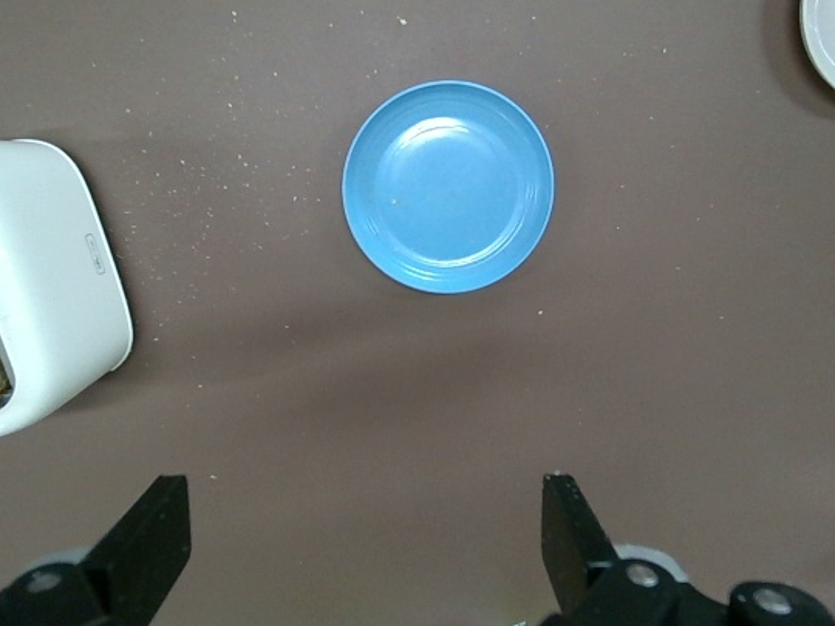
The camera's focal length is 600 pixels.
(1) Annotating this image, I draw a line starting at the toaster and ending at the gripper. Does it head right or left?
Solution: right
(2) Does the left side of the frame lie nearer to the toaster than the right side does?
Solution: yes
